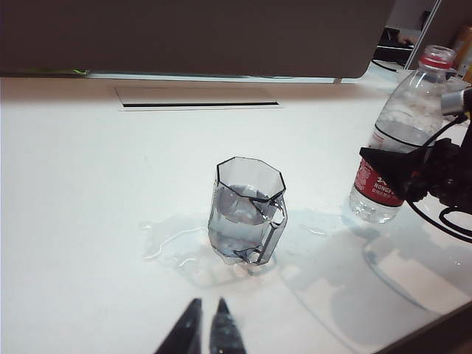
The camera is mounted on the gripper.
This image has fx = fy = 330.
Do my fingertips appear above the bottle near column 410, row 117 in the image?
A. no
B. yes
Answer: A. no
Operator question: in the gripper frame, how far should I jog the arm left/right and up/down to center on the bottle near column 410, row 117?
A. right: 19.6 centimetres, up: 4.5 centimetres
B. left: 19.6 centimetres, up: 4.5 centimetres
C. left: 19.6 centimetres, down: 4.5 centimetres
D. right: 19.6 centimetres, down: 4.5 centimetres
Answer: D. right: 19.6 centimetres, down: 4.5 centimetres
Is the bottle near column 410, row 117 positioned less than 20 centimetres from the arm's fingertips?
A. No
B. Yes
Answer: A. No
